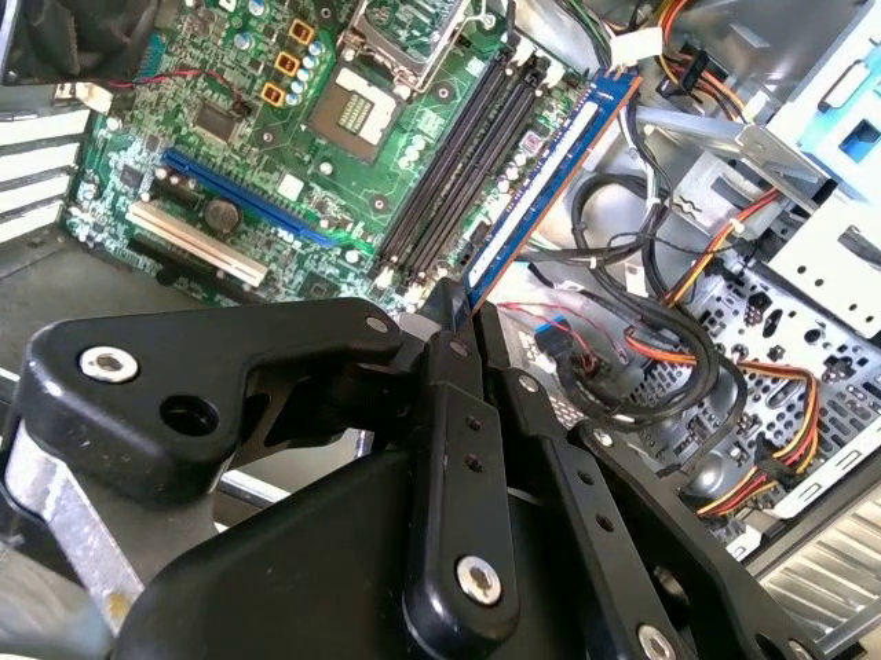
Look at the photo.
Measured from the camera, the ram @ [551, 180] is 0.141 m away.
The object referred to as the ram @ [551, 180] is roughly 0.068 m long.
